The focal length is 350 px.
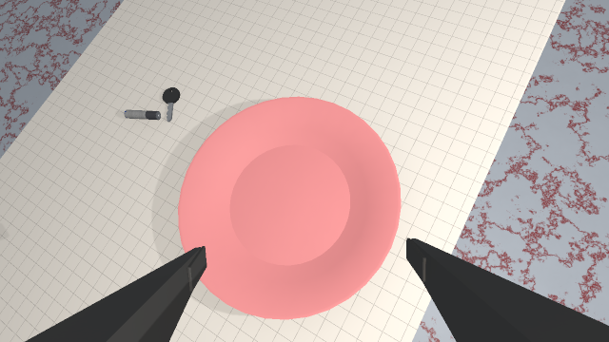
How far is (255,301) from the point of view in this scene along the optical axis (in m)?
0.318

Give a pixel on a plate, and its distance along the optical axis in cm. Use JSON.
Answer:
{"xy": [290, 207], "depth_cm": 35.8}

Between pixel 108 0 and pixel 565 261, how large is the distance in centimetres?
234.0

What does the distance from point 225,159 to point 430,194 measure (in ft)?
0.699

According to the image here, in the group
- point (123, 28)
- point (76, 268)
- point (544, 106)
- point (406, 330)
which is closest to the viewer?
point (406, 330)

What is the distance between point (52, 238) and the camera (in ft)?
1.321

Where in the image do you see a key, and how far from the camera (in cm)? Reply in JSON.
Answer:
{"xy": [170, 100], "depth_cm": 43.1}

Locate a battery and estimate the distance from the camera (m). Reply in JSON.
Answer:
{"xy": [142, 114], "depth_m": 0.424}

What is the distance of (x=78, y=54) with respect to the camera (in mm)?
1794

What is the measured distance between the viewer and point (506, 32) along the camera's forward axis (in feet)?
1.249

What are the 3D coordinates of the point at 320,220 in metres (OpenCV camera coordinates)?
(0.015, 0.049, 0.348)

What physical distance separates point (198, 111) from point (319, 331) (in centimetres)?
27.7

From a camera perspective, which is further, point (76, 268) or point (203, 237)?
point (76, 268)

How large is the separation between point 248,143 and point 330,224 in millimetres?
125

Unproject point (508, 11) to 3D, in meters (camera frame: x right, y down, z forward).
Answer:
(0.224, -0.175, 0.388)

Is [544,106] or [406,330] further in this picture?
[544,106]

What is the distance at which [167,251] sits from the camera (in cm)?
37.2

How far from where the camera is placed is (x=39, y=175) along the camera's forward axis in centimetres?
43.6

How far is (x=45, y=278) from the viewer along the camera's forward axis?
15.28 inches

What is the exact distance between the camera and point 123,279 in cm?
37.1
